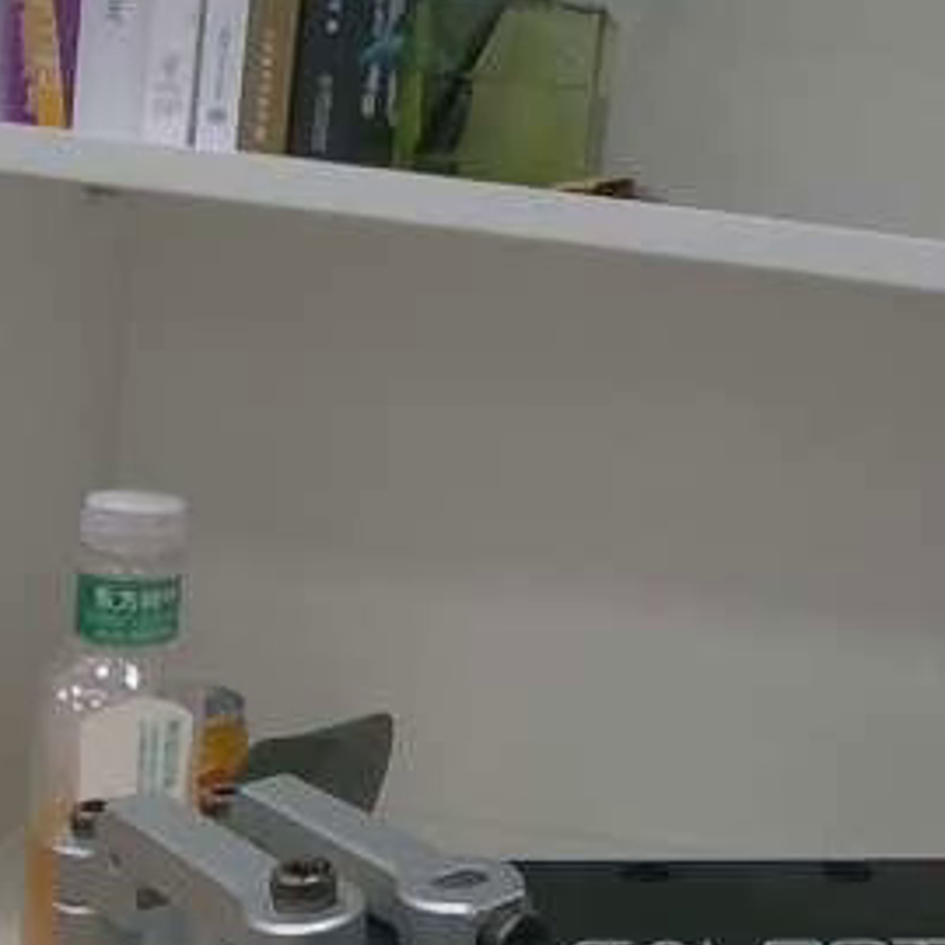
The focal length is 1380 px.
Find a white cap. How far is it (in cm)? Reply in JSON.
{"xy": [124, 519], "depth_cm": 54.6}
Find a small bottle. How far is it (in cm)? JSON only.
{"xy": [106, 736], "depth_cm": 54.3}
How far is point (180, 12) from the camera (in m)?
0.559
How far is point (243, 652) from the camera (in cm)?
78.1
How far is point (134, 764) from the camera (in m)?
0.547
